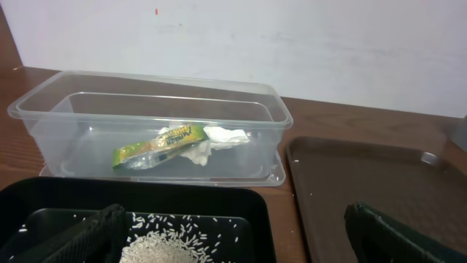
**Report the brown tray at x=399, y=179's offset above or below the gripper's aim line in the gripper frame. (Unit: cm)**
Down by 16.6 centimetres.

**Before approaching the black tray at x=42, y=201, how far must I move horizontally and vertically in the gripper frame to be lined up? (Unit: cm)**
Left by 21.7 centimetres, down by 11.5 centimetres.

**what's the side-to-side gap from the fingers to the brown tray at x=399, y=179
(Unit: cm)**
Right by 26.8 centimetres.

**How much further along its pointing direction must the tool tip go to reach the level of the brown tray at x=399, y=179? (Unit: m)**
Approximately 0.241 metres.

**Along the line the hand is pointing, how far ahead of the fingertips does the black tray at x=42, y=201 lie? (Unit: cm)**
Approximately 13.1 centimetres.

